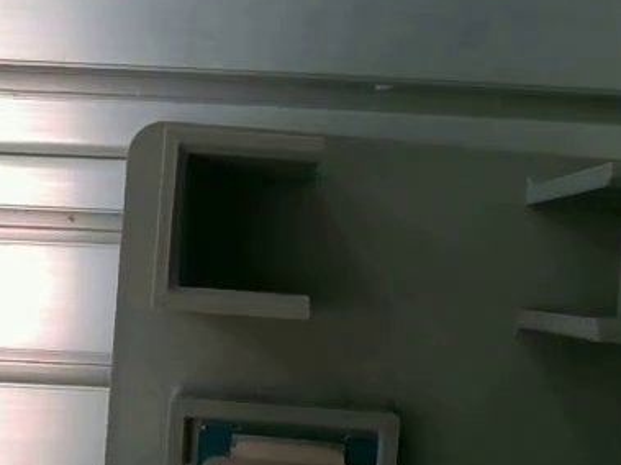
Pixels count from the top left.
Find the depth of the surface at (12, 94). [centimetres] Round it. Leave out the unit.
17
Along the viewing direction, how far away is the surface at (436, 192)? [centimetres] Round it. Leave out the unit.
18
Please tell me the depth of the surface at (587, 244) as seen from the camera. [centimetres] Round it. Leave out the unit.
18
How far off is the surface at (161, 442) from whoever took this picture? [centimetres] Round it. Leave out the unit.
17
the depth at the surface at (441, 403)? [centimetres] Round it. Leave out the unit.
17
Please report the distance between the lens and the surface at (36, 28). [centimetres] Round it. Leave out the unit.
17
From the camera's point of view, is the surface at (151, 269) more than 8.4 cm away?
Yes.
